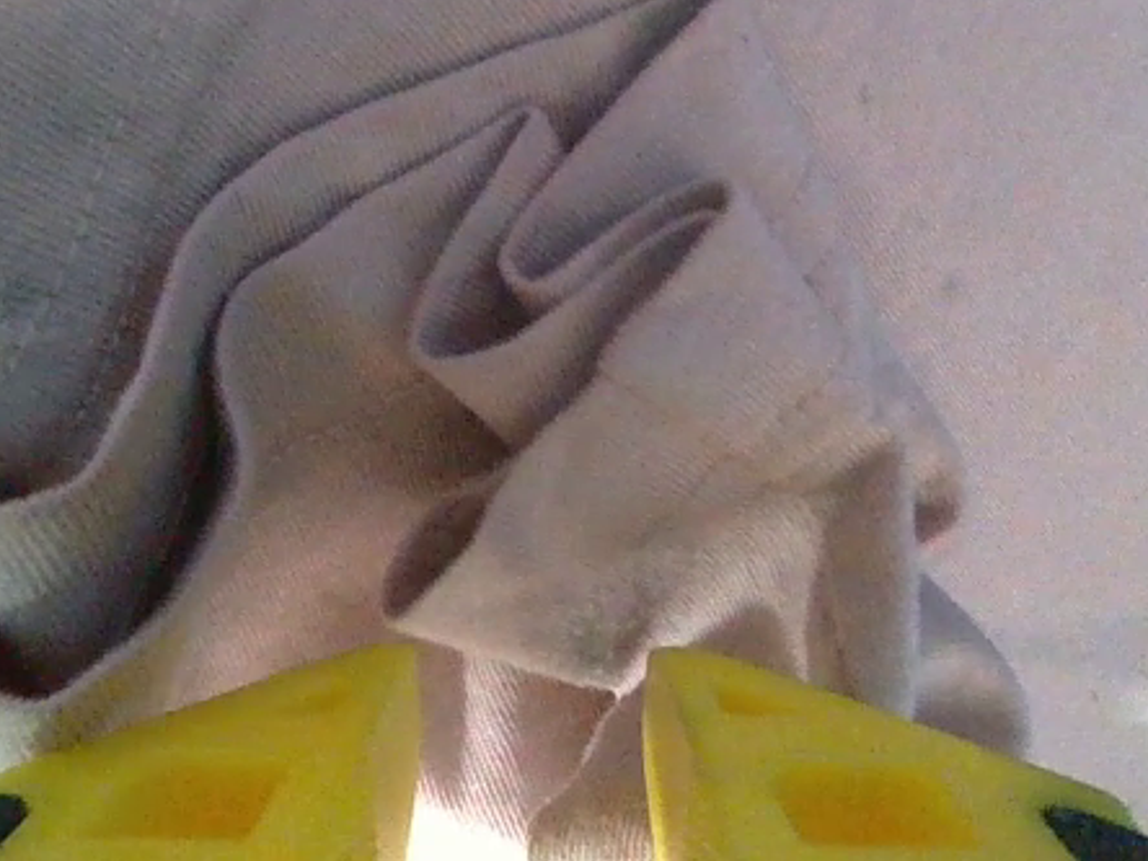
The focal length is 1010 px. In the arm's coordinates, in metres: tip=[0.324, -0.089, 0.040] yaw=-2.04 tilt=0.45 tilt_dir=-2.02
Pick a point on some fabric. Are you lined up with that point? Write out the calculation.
Fabric: pixel (226, 321)
Going straight down, the gripper lands at: (487, 626)
Error right in the image ≈ -0.019 m
Error up in the image ≈ 0.033 m
Image right, in the arm's axes = (cos(yaw), sin(yaw)) = (cos(-2.04), sin(-2.04)) = (-0.452, -0.892)
Image up, in the arm's axes = (-sin(yaw), cos(yaw)) = (0.892, -0.452)
Move = error right × image right + error up × image up = -0.019 × (-0.452, -0.892) + 0.033 × (0.892, -0.452) = (0.038, 0.002) m
Target = tip + move = (0.324, -0.089) + (0.038, 0.002) = (0.362, -0.087) m
Distance to move = √(0.038² + 0.002²) = 0.038 m
Lined up (within 0.02 m)? 0.038 ≥ 0.02, so no
